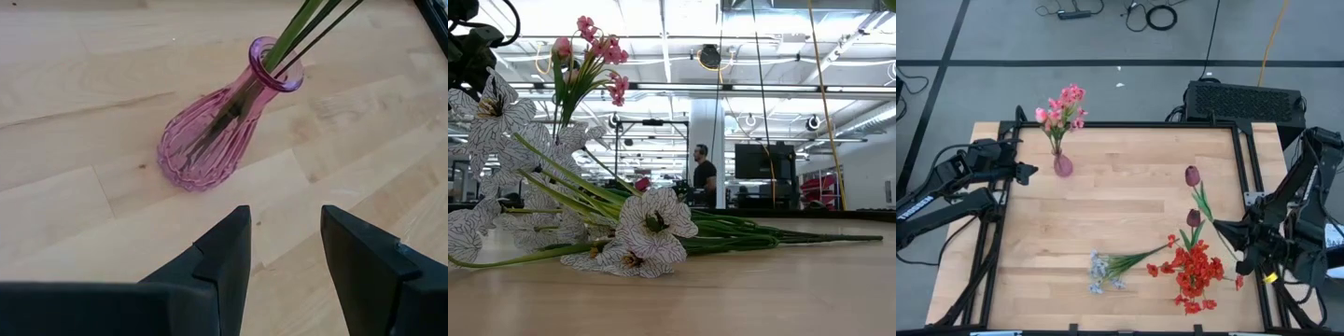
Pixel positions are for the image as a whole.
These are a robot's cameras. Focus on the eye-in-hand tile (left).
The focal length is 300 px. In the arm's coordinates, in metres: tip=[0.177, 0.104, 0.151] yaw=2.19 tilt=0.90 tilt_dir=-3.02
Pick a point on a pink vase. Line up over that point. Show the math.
Pink vase: at (219, 132)
Spot straight below the gripper: (164, 266)
Offset right in the picture ~ 0.008 m
Offset up in the picture ~ 0.083 m
Picture right, in the arm's axes = (cos(yaw), sin(yaw)) = (cos(2.19), sin(2.19)) = (-0.580, 0.814)
Picture up, in the arm's axes = (-sin(yaw), cos(yaw)) = (-0.814, -0.580)
Move = offset right * picture right + offset up * picture up = 0.008 * (-0.580, 0.814) + 0.083 * (-0.814, -0.580) = (-0.072, -0.042) m
Goal = tip + move = (0.177, 0.104) + (-0.072, -0.042) = (0.105, 0.062) m
Distance to move = sqrt((-0.072)**2 + (-0.042)**2) = 0.083 m
Lined up already (within 0.02 m)? 0.083 >= 0.02, so no
